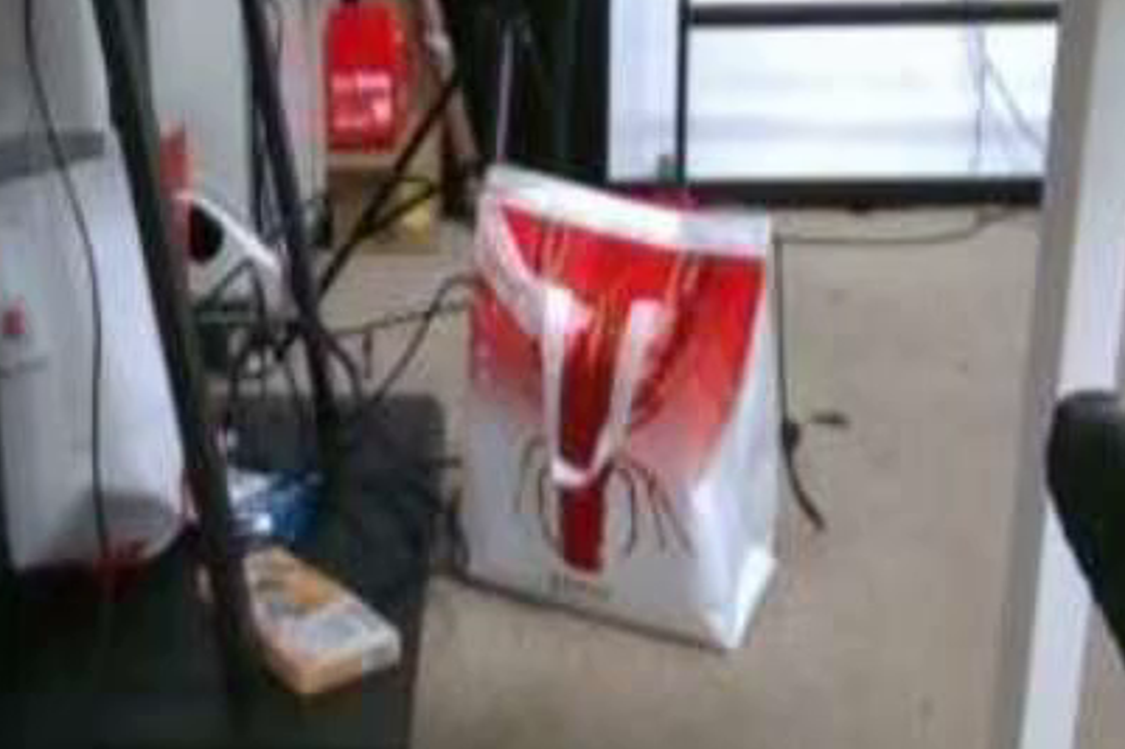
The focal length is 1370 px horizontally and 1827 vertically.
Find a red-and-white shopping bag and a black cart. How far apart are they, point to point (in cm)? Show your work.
Red-and-white shopping bag: at (621, 441), depth ≈ 126.9 cm
Black cart: at (141, 669), depth ≈ 111.0 cm
Gap across the image ≈ 43.8 cm
Depth gap = 126.9 - 111.0 = 15.9 cm
Distance = sqrt(gap across the image^2 + depth gap^2) = sqrt(43.8^2 + 15.9^2) = 46.6 cm
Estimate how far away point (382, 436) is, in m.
1.519
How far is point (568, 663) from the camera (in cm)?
127.7
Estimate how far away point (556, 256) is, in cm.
131.2
